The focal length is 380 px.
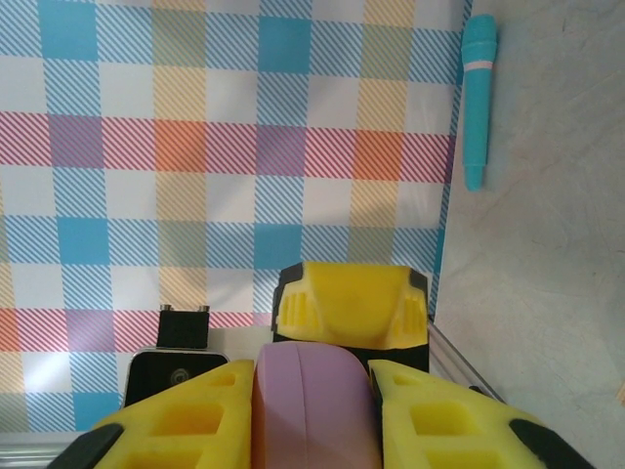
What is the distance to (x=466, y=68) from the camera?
535 mm

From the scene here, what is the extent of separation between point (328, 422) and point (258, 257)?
0.647 meters

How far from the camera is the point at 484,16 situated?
0.512 metres

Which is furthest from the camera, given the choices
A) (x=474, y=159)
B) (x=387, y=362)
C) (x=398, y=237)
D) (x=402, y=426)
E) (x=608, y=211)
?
(x=398, y=237)

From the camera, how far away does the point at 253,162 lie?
0.679 metres

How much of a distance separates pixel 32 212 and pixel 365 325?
2.493ft

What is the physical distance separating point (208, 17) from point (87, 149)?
0.999ft

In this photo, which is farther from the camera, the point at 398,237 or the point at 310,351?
the point at 398,237

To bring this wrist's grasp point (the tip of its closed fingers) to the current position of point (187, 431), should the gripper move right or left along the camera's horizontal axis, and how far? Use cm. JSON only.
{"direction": "left", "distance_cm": 2.4}

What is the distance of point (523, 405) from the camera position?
450mm

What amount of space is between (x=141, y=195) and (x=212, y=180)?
0.424 feet

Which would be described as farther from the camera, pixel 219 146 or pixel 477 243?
pixel 219 146

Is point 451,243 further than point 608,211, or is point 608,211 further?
point 451,243

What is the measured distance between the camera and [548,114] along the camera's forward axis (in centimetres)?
42.3

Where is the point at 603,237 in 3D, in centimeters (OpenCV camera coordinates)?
(27.0, 0.2, 34.7)

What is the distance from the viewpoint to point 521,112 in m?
0.468

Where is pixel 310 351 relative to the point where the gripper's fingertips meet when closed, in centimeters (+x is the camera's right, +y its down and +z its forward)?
(-0.1, -0.9, -0.4)

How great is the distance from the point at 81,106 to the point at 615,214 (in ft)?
2.455

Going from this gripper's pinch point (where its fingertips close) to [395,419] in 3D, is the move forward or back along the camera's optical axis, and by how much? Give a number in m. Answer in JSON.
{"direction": "back", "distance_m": 0.028}

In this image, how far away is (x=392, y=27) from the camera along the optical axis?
65.4 cm

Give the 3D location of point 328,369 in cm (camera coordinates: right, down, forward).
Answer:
(0.5, 2.9, 8.4)

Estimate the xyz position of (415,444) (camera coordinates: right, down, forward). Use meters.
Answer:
(0.016, 0.032, 0.058)

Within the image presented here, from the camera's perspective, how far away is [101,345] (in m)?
0.730

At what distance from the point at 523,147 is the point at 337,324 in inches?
18.13

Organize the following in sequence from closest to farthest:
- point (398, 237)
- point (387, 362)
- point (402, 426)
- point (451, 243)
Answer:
point (402, 426) → point (387, 362) → point (451, 243) → point (398, 237)

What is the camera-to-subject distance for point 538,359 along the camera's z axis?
0.428m

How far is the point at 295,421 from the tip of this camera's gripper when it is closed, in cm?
1.9
